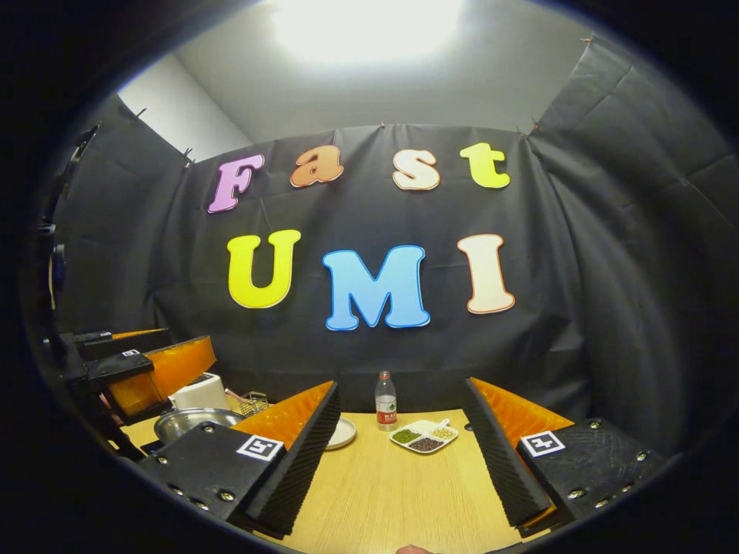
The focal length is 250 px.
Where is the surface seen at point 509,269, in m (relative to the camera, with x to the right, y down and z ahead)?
(0.483, -0.031, 0.756)

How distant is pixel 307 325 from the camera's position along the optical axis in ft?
2.712

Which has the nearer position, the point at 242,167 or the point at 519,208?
the point at 519,208

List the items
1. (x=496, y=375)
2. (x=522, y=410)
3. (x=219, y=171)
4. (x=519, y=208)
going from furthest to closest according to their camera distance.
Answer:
(x=219, y=171) → (x=519, y=208) → (x=496, y=375) → (x=522, y=410)

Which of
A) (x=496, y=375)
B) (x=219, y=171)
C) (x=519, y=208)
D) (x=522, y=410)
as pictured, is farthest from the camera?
(x=219, y=171)

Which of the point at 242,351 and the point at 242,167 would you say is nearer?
the point at 242,351

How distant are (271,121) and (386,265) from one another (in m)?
2.349

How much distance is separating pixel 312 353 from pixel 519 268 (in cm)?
79.9

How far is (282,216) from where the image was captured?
92.1 centimetres

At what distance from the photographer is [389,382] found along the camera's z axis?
641 mm

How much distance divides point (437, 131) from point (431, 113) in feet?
4.910

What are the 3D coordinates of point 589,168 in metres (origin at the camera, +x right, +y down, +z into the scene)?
(0.707, -0.425, 0.491)

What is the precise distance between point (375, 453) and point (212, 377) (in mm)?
584

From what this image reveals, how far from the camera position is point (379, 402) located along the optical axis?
0.620 meters

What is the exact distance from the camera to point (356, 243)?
0.870 meters

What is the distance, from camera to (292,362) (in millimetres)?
804

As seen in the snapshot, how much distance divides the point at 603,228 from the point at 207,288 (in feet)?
4.783

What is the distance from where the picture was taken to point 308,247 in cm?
88.3

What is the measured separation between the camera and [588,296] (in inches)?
21.24

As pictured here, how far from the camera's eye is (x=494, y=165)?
2.839 feet

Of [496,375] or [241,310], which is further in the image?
[241,310]

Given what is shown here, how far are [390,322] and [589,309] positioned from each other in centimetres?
66.3

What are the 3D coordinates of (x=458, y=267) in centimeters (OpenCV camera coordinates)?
(30.2, -3.8, 80.2)
